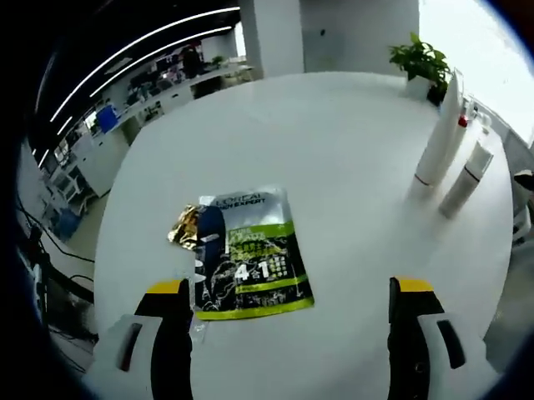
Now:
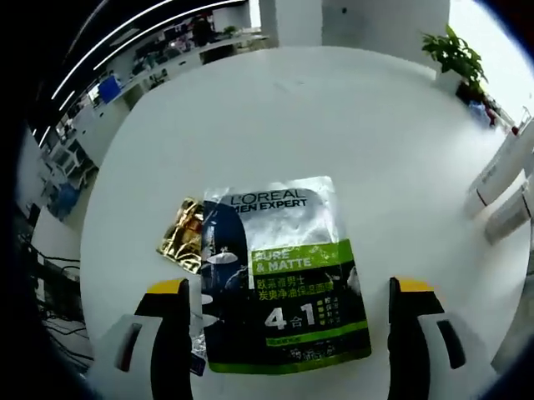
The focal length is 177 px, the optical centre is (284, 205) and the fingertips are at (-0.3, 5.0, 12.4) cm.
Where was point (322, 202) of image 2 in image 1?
[275, 199]
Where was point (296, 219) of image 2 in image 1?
[257, 210]
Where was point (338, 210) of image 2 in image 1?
[286, 204]
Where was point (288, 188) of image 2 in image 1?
[253, 193]
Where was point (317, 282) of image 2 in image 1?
[269, 246]
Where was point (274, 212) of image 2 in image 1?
[244, 207]
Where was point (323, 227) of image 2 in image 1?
[274, 214]
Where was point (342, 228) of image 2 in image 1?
[289, 215]
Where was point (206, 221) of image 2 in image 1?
[200, 216]
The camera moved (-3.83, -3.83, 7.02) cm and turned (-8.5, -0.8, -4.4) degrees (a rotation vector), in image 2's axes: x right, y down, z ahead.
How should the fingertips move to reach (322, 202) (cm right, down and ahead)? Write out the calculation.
Same point in image 1: (275, 199)
Lens distortion: small
Without the rotation = (275, 199) rotated by (8.5, 0.8, 4.4) degrees = (279, 172)
Shift in x = 279 - 322 = -43 px
Pixels from centre = 279 - 284 = -5 px
Depth = (focal length × move right - pixels from centre × move ahead) / shift = (177 × (-3.83) - (-5) × 7.02) / (-43) = (-677.91 - (-35.1)) / (-43) = -642.81 / (-43) = 14.9 cm
Right of the camera = (x - centre x) × depth / focal length = (322 - 284) × 14.9 / 177 = 3.2 cm
Down from the camera = (y - centre y) × depth / focal length = (202 - 205) × 14.9 / 177 = -0.3 cm
From the fingertips = (right, down, depth) - fingertips = (3.2, -0.3, 14.9) - (-0.3, 5.0, 12.4) = (3.5, -5.3, 2.5) cm
Is that point where the fingertips would close? no
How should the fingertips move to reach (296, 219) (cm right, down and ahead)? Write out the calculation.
Same point in image 1: (257, 210)
Lens distortion: small
Without the rotation = (257, 210) rotated by (8.5, 0.8, 4.4) degrees = (260, 182)
Shift in y = 182 - 219 = -37 px
Pixels from centre = 182 - 205 = -23 px
Depth = (focal length × move down - pixels from centre × move ahead) / shift = (177 × (-3.83) - (-23) × 7.02) / (-37) = (-677.91 - (-161.46)) / (-37) = -516.45 / (-37) = 14.0 cm
Right of the camera = (x - centre x) × depth / focal length = (296 - 284) × 14.0 / 177 = 0.9 cm
Down from the camera = (y - centre y) × depth / focal length = (219 - 205) × 14.0 / 177 = 1.1 cm
From the fingertips = (right, down, depth) - fingertips = (0.9, 1.1, 14.0) - (-0.3, 5.0, 12.4) = (1.2, -3.9, 1.6) cm
Is that point where the fingertips would close? no
